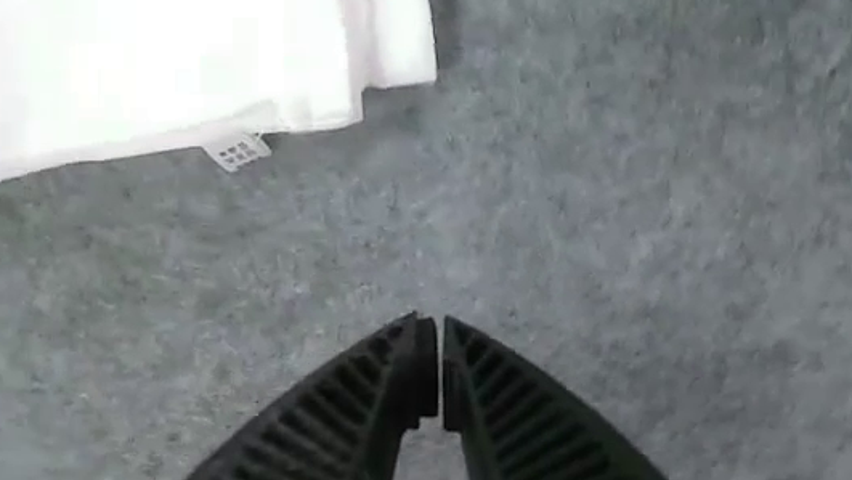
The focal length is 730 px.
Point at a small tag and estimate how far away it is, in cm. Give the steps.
Location: (236, 154)
Opposite edges: (215, 160), (262, 138)
Size in the image = √((262 − 215)² + (160 − 138)²) = 52 px
Actual size ≈ 1.4 cm
Depth = focal length × actual size ÷ size in the image = 730 × 1.4 ÷ 52 = 19.7 cm
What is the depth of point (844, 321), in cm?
22.1
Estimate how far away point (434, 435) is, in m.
0.223
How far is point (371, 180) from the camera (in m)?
0.204
